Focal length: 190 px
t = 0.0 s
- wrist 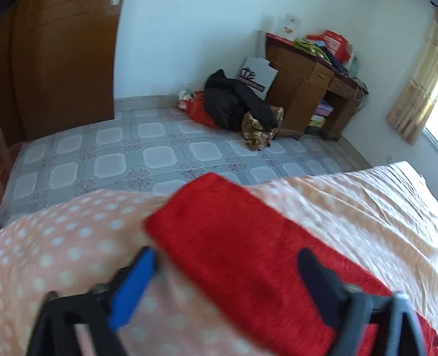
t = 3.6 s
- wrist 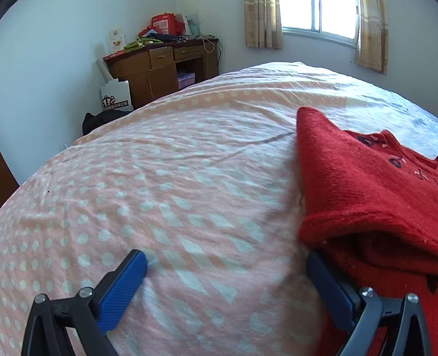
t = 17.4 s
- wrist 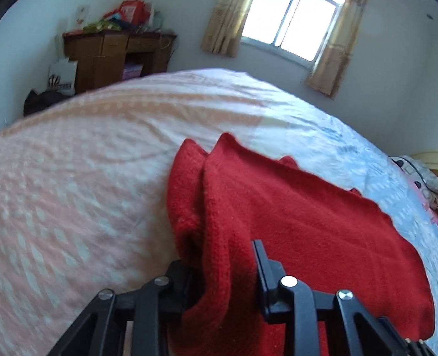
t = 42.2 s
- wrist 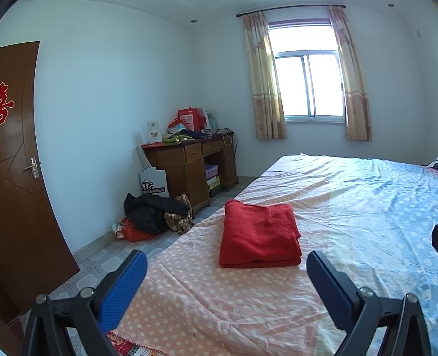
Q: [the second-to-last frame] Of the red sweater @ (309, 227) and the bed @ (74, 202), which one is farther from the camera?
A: The red sweater is the farther one.
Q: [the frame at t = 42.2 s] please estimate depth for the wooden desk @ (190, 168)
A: About 191.3 centimetres.
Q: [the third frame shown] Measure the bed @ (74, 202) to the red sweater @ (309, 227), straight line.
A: Roughly 21.5 centimetres.
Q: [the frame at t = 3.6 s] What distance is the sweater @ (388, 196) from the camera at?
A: That's 9.0 centimetres.
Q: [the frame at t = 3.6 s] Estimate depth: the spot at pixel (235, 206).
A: About 12.9 centimetres from the camera.
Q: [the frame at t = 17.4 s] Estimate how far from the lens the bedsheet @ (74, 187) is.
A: 14.0 centimetres or so.
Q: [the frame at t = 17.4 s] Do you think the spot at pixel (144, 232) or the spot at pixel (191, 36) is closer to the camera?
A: The spot at pixel (144, 232), I think.
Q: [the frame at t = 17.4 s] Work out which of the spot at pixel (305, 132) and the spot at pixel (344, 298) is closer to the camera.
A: That's the spot at pixel (344, 298).
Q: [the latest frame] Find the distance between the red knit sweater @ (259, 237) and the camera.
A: 43.5 centimetres or so.
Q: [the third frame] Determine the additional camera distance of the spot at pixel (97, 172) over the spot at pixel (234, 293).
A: 8.3 centimetres, approximately.
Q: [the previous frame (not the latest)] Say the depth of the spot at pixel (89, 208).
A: 13.1 centimetres or so.
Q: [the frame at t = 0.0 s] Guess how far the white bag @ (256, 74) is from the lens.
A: That's 140.1 centimetres.
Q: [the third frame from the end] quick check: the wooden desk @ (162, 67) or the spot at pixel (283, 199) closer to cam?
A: Looks like the spot at pixel (283, 199).
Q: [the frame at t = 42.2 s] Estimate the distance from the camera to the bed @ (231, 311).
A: It's 28.4 centimetres away.
